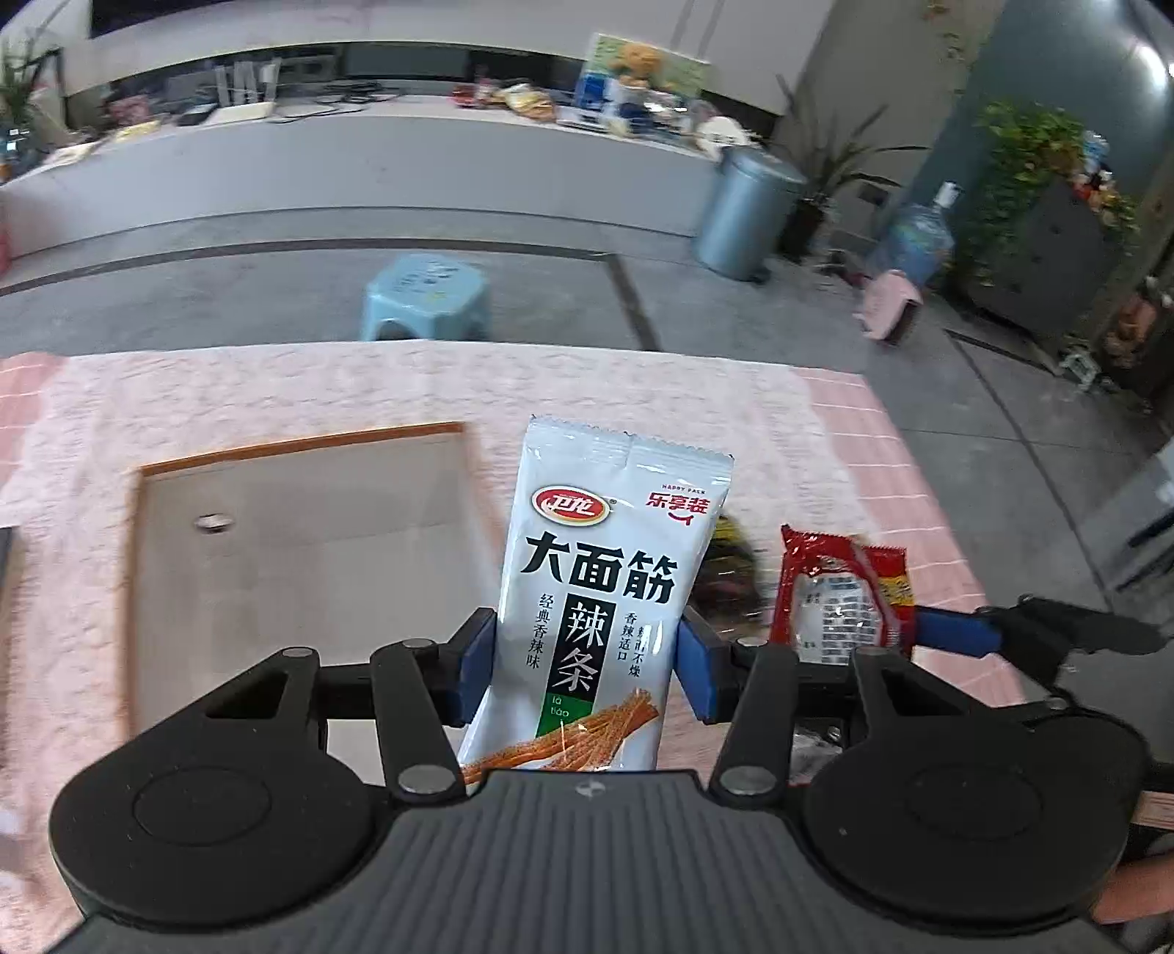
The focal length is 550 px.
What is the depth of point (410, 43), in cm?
121.3
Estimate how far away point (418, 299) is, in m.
0.963
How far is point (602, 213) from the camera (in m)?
1.602
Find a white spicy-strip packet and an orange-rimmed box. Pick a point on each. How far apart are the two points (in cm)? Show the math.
White spicy-strip packet: at (599, 595), depth ~ 14.0 cm
Orange-rimmed box: at (294, 558), depth ~ 35.8 cm
Gap in the image plane ~ 21.9 cm
Depth gap = 35.8 - 14.0 = 21.8 cm
Straight-line distance = sqrt(gap in the image plane**2 + depth gap**2) = sqrt(21.9**2 + 21.8**2) = 30.9 cm
